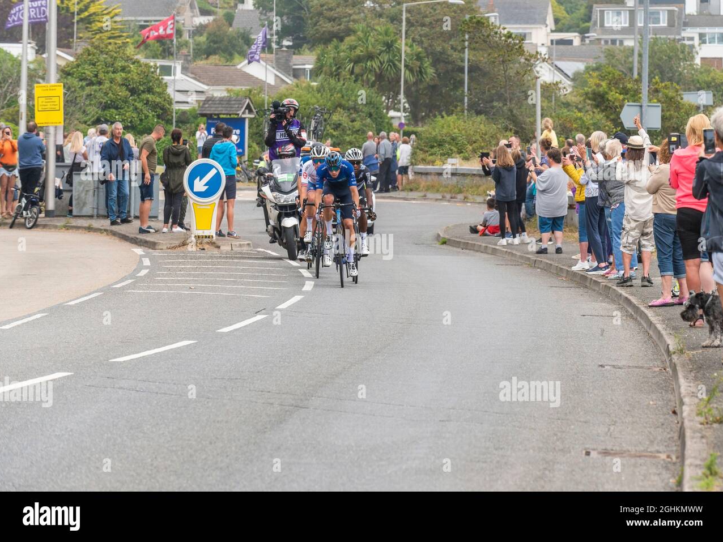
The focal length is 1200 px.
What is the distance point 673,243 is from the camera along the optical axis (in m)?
13.0

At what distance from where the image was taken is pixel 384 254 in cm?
2220

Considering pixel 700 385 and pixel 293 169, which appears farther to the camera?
pixel 293 169

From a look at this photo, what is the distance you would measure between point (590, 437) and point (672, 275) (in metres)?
6.01

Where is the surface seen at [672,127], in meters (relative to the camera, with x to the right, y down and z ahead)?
(11.07, -5.12, 42.77)

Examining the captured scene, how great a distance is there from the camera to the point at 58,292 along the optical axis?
15.5 m

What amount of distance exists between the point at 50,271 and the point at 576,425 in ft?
38.4

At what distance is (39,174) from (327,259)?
1051cm

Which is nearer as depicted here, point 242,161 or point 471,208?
point 471,208

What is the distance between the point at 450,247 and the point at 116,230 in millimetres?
6727

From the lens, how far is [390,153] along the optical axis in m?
40.3

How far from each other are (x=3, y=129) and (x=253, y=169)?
22.9 m

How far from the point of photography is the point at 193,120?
6932cm

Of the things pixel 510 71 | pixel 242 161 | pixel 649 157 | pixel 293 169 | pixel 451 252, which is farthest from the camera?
pixel 510 71

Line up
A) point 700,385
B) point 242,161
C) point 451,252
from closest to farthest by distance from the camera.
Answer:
point 700,385 < point 451,252 < point 242,161

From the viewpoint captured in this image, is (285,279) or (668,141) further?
(285,279)

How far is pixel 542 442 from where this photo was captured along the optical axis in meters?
7.38

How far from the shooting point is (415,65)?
69.6 meters

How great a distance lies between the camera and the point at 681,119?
4321 centimetres

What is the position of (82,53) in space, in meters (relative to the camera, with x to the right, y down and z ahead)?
(-17.21, -13.42, 74.20)

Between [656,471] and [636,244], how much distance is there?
8.44 m

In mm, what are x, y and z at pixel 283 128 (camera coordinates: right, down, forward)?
(-1326, -2413, 20329)

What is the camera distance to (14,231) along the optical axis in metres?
24.9
